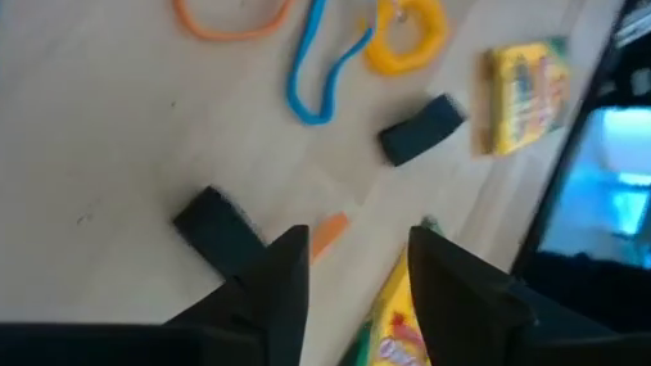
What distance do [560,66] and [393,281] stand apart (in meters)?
0.222

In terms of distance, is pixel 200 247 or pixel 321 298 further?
pixel 321 298

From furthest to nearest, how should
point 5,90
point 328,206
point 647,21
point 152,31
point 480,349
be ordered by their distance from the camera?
point 647,21 → point 328,206 → point 152,31 → point 5,90 → point 480,349

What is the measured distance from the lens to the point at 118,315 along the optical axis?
0.143 metres

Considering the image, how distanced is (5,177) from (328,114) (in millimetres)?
118

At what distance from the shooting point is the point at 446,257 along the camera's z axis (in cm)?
8.7

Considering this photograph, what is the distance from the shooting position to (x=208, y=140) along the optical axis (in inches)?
6.06

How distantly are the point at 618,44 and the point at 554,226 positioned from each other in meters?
0.211

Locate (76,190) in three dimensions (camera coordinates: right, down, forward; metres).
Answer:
(-0.078, 0.002, 0.128)

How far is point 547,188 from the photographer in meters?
0.369

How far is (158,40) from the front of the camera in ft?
0.447

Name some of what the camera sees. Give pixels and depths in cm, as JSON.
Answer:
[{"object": "small orange clip", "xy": [326, 230], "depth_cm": 19.9}, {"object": "dark clip", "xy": [220, 225], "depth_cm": 14.6}]

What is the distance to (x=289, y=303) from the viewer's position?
0.073m

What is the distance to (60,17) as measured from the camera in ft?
0.385

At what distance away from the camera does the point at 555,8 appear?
12.80 inches

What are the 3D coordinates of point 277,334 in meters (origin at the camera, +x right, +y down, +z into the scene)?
(-0.007, 0.024, 0.065)

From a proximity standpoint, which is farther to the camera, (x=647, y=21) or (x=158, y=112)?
(x=647, y=21)

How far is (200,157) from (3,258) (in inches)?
2.63
